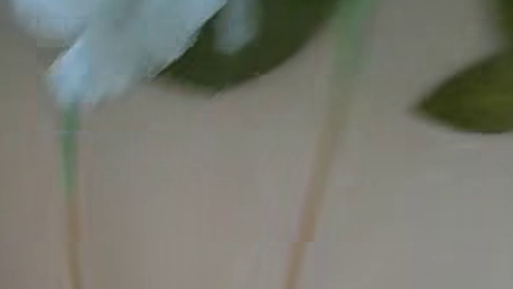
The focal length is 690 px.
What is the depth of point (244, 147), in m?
0.306
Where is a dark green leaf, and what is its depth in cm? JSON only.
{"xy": [501, 93], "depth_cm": 28.6}
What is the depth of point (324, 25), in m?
0.292
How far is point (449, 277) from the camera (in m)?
0.306
